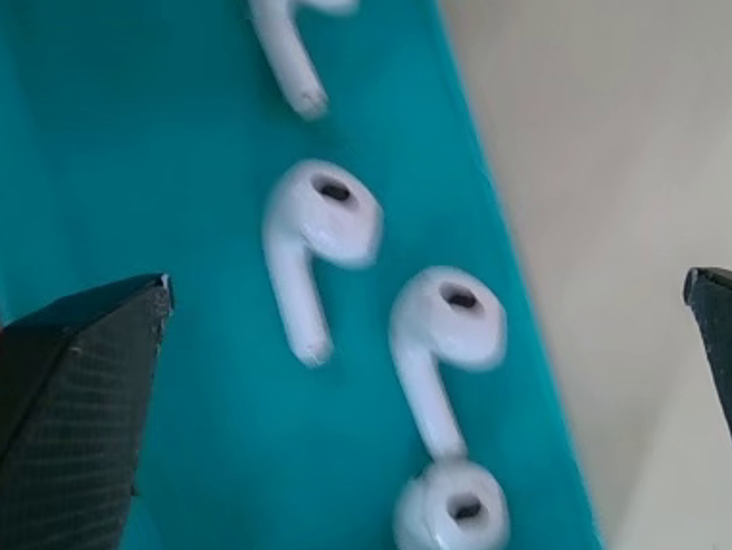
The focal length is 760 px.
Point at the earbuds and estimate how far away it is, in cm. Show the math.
Location: (321, 225)
Edge pixels: (281, 313), (350, 173)
Size in pixels = √((350 − 281)² + (313 − 173)²) = 156 px
Actual size ≈ 3.0 cm
Depth = focal length × actual size / size in pixels = 760 × 3.0 / 156 = 14.6 cm
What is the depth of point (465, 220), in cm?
16.4
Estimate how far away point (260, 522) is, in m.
0.15
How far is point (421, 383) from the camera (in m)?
0.15
